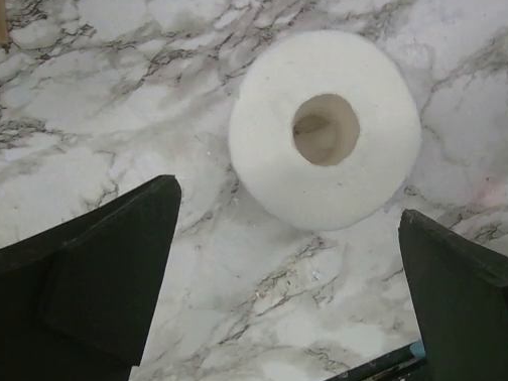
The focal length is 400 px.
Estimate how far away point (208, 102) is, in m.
0.331
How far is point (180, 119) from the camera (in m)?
0.330
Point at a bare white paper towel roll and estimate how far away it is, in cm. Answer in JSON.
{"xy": [321, 165], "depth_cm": 22.3}
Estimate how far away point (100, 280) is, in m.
0.095
